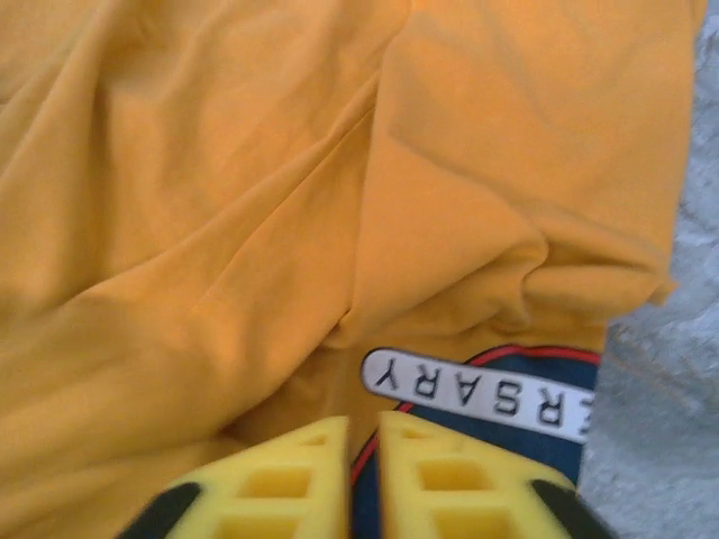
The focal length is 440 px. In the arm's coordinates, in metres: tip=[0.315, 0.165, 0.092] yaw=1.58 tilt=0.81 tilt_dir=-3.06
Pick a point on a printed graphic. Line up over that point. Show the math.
Printed graphic: at (494, 399)
Where the gripper would land: (379, 436)
Error right in the picture ≈ 0.041 m
Error up in the picture ≈ 0.012 m
Picture right, in the arm's axes = (cos(yaw), sin(yaw)) = (cos(1.58), sin(1.58)) = (-0.009, 1.000)
Picture up, in the arm's axes = (-sin(yaw), cos(yaw)) = (-1.000, -0.009)
Move = error right · picture right + error up · picture up = 0.041 · (-0.009, 1.000) + 0.012 · (-1.000, -0.009) = (-0.012, 0.041) m
Target = tip + move = (0.315, 0.165) + (-0.012, 0.041) = (0.303, 0.206) m
Distance to move = √((-0.012)² + 0.041²) = 0.043 m
Lined up before moving (within 0.02 m)? 0.043 ≥ 0.02, so no
